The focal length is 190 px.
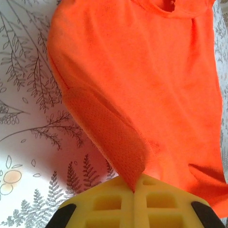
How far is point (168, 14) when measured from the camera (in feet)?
0.881

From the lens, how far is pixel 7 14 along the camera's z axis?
0.147m

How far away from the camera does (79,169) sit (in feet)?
0.656

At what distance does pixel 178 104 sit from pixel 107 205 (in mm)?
260

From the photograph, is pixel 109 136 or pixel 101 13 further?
pixel 101 13

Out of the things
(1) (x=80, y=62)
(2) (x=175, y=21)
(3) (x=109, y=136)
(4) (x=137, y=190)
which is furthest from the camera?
(2) (x=175, y=21)

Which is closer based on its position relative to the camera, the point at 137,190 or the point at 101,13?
the point at 137,190

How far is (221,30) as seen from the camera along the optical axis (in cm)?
47.2

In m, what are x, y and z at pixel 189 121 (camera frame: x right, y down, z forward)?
(0.139, 0.014, 0.328)

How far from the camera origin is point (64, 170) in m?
0.189

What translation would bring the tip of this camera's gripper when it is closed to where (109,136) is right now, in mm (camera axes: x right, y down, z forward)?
(-12, -23, 3)

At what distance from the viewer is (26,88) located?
160 mm

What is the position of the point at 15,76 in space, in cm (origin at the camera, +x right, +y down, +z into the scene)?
(-7.8, -3.0, 15.4)

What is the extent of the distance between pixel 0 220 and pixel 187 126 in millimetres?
287

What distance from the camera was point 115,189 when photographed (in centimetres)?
7.4

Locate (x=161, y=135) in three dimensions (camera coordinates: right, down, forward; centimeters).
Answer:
(7.2, 3.3, 27.6)

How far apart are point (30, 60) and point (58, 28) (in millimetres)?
36

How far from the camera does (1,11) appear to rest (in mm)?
144

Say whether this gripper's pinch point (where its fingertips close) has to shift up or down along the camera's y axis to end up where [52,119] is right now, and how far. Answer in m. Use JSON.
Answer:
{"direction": "up", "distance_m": 0.029}

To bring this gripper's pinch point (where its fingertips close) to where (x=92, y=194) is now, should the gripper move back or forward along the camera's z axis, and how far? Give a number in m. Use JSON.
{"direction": "back", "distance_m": 0.022}

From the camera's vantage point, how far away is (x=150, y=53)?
0.823 feet

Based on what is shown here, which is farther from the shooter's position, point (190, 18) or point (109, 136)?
point (190, 18)

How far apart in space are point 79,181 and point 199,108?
27.5 centimetres

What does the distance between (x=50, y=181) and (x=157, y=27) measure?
0.794 feet

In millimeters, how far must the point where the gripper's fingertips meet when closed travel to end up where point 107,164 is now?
137

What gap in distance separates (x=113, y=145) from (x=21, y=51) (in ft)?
0.385

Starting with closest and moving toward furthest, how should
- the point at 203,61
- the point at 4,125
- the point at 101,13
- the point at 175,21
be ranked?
the point at 4,125 → the point at 101,13 → the point at 175,21 → the point at 203,61
